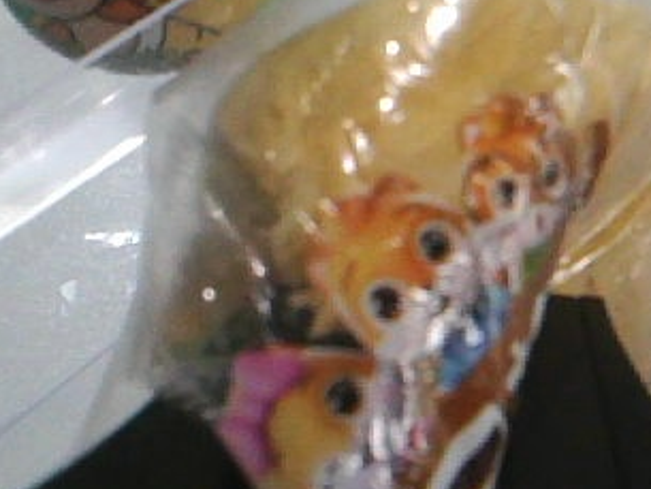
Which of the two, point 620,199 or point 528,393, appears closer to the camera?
point 528,393

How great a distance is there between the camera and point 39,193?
0.421 m

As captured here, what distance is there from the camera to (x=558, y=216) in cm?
11.4

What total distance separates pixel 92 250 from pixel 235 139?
1.011ft

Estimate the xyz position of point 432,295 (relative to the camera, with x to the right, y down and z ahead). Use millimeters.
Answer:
(10, 5, 95)

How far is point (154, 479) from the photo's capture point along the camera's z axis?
8.7 centimetres

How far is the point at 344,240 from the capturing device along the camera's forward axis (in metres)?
0.096

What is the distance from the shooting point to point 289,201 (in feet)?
0.330

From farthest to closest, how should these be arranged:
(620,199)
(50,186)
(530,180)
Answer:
(50,186)
(620,199)
(530,180)

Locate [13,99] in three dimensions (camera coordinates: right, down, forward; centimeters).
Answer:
(-12.7, -6.0, 44.2)

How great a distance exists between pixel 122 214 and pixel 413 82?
12.45 inches

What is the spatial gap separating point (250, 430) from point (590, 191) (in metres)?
0.060

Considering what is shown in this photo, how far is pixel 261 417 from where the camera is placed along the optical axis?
0.088m

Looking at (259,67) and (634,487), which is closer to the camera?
(634,487)

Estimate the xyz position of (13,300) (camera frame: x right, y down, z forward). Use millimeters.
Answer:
(-113, 19, 403)

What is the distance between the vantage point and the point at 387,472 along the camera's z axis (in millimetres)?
85

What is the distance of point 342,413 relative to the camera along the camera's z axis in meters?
0.087

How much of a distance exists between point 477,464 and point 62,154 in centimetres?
36.2

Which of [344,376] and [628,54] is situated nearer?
[344,376]

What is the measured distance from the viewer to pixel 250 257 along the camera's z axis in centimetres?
10.0

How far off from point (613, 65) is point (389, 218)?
55 mm

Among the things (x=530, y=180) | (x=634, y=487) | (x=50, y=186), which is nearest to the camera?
(x=634, y=487)

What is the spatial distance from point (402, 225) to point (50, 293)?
32.4cm
